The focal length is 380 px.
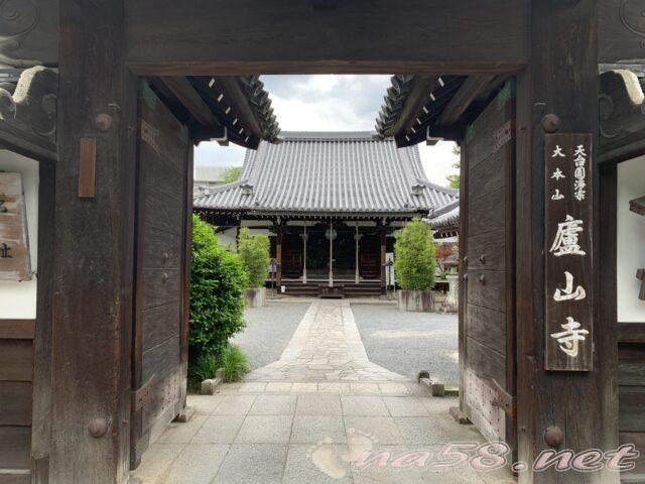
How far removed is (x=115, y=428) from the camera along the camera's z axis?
7.70 feet

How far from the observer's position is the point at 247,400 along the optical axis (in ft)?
14.1

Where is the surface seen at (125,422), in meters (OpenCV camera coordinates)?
(-1.28, 1.17, 2.45)

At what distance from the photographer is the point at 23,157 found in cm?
248

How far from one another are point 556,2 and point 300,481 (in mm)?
3599

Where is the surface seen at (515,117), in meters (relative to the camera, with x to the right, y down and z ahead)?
(1.37, -0.88, 2.69)

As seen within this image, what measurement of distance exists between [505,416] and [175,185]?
3.35 m

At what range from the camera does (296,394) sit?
4.53 metres

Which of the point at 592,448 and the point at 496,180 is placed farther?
the point at 496,180

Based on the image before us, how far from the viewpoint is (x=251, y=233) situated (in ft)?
56.4

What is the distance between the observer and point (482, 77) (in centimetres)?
293

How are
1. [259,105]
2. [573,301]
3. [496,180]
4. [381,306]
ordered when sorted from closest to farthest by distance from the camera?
1. [573,301]
2. [496,180]
3. [259,105]
4. [381,306]

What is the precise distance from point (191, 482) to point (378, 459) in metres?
1.39

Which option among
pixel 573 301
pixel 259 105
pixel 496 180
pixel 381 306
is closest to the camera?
pixel 573 301

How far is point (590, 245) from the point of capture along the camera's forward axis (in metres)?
2.30

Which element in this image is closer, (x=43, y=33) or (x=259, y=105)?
(x=43, y=33)

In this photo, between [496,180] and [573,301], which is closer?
[573,301]

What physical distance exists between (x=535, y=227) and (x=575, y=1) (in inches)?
56.3

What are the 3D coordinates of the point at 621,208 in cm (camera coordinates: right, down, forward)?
(198, -22, 251)

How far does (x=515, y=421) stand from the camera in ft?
8.54

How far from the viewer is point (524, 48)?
2418 mm

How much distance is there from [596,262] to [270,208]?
14.3 m

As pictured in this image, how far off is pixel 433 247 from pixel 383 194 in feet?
17.7
